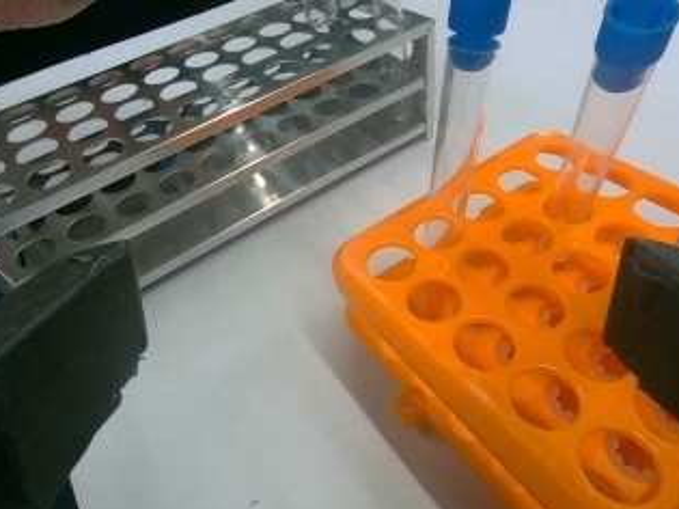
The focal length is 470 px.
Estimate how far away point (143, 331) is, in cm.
8.5
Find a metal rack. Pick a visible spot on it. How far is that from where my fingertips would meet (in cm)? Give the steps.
Where the fingertips would meet: at (376, 294), depth: about 11.2 cm
Metal rack: at (164, 152), depth: about 20.3 cm
Forward = object depth - fingertip depth = 20.3 - 11.2 = 9.1 cm
Right of the fingertips: about -8.5 cm
Down from the fingertips: about -5.5 cm
Total distance = sqrt(forward^2 + right^2 + down^2) = sqrt(9.1^2 + (-8.5)^2 + (-5.5)^2) = 13.6 cm
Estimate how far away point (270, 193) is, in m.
0.258
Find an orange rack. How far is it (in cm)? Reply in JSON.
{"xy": [479, 307], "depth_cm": 15.1}
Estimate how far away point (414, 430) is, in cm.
17.6
